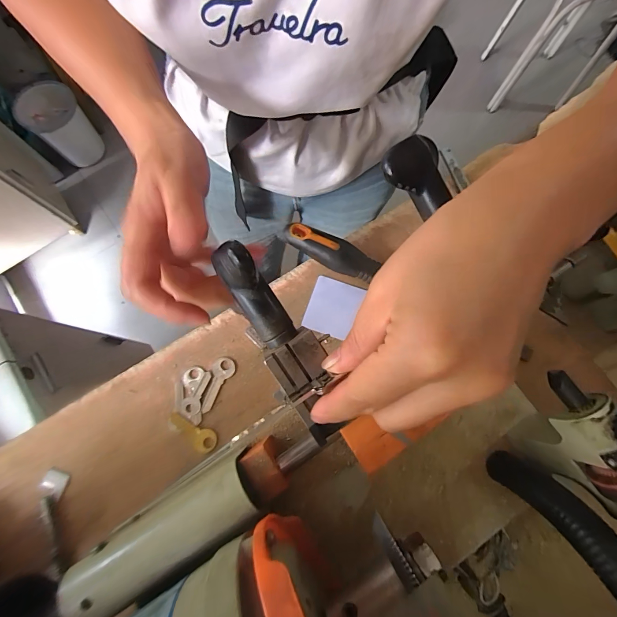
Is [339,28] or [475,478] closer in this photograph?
[339,28]

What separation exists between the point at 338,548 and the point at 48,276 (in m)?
1.453

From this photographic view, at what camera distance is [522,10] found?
1.239 m

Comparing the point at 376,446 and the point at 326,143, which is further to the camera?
the point at 326,143

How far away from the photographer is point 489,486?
0.764 ft

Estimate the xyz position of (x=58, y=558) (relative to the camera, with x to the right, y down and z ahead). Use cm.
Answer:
(-20.0, 20.0, 26.2)

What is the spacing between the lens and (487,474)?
0.234 meters

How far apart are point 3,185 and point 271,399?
1.301m

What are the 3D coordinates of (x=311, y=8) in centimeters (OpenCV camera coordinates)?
(0.2, -16.8, 18.3)

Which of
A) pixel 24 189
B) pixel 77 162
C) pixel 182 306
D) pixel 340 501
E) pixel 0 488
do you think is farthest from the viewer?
pixel 77 162

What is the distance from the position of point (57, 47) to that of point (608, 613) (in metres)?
0.590

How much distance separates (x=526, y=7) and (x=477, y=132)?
0.419m

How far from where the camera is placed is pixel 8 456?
28.3 cm

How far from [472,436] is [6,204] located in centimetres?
140.7

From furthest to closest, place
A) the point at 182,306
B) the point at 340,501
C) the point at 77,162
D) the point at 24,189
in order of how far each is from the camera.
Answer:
the point at 77,162 → the point at 24,189 → the point at 340,501 → the point at 182,306

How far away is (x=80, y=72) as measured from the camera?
23.8 cm

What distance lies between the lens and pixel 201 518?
0.179 meters

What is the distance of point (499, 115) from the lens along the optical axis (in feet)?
4.562

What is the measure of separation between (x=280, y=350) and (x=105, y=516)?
23.8 cm

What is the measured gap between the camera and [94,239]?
1287mm

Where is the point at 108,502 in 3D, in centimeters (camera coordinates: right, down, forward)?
(-17.0, 16.4, 27.7)

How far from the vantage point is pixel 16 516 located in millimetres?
273

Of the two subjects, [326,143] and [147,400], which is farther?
[326,143]
